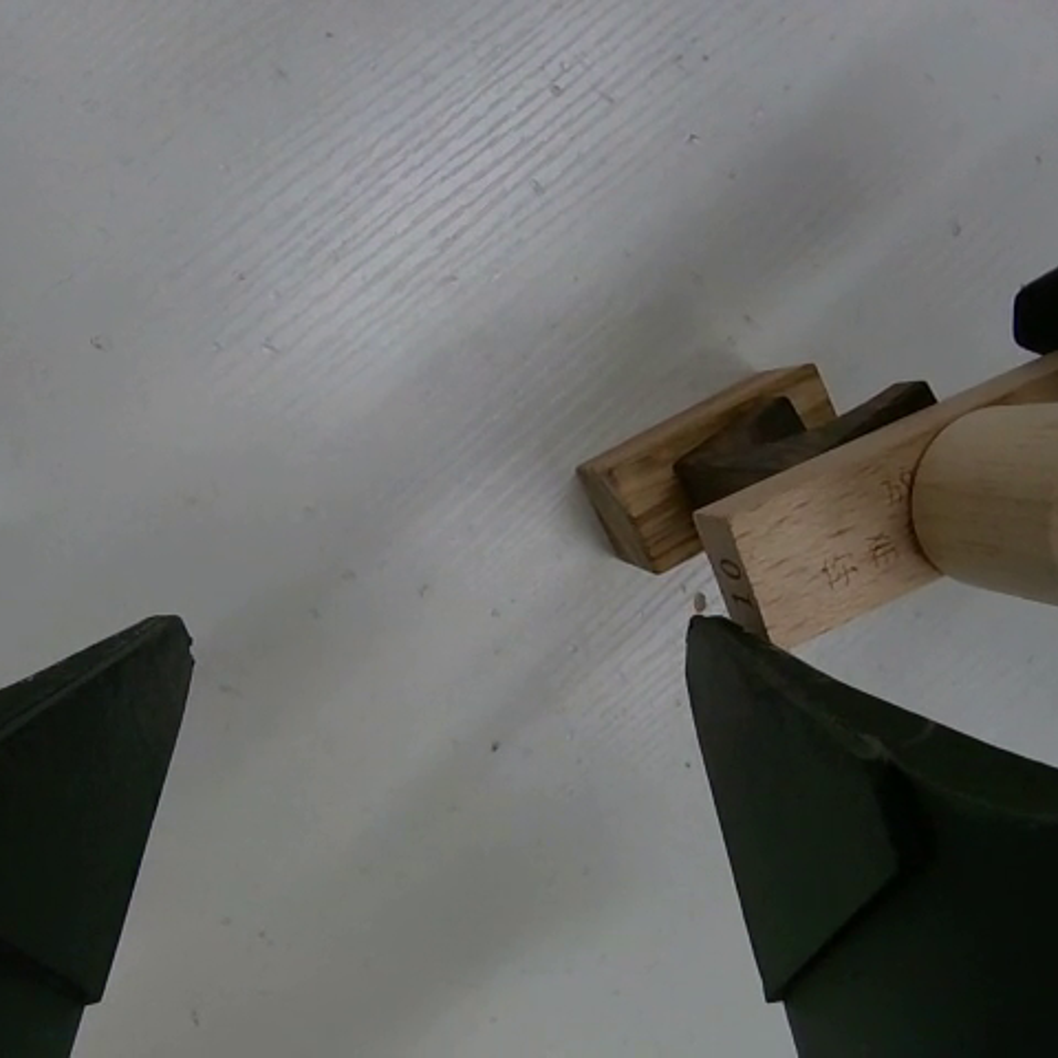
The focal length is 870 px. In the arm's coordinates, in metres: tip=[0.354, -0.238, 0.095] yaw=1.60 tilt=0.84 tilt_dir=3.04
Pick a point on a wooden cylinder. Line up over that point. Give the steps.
Wooden cylinder: pixel (1039, 497)
Going straight down, the gripper lands at: (401, 586)
Offset right in the image ≈ 0.075 m
Offset up in the image ≈ 0.023 m
Image right, in the arm's axes = (cos(yaw), sin(yaw)) = (cos(1.60), sin(1.60)) = (-0.029, 1.000)
Image up, in the arm's axes = (-sin(yaw), cos(yaw)) = (-1.000, -0.029)
Move = offset right × image right + offset up × image up = 0.075 × (-0.029, 1.000) + 0.023 × (-1.000, -0.029) = (-0.025, 0.074) m
Goal = tip + move = (0.354, -0.238) + (-0.025, 0.074) = (0.329, -0.164) m
Distance to move = √((-0.025)² + 0.074²) = 0.078 m
Lined up before the move (within 0.02 m)? 0.078 ≥ 0.02, so no
